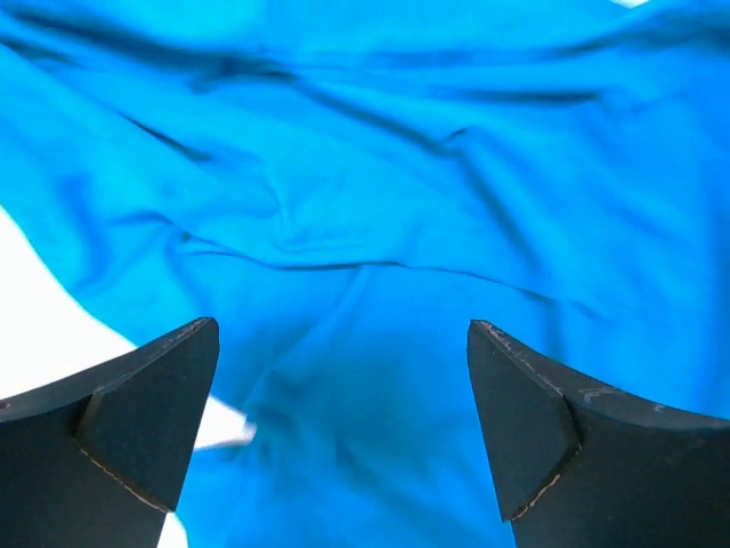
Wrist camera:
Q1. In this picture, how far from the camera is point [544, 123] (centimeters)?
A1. 23.2 centimeters or so.

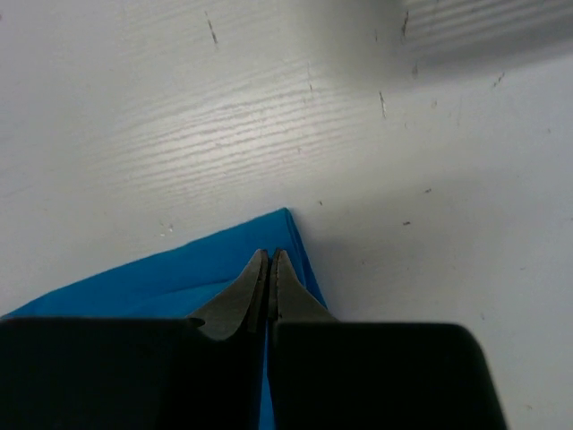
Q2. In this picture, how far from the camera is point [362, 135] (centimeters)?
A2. 19.9 centimeters or so.

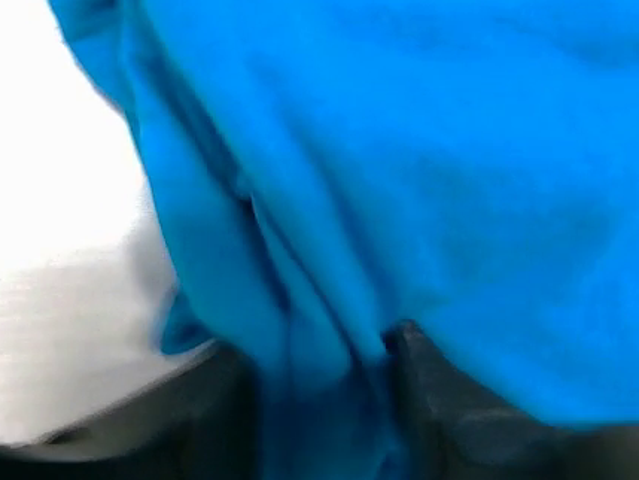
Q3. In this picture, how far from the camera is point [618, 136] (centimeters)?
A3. 15.0 centimeters or so.

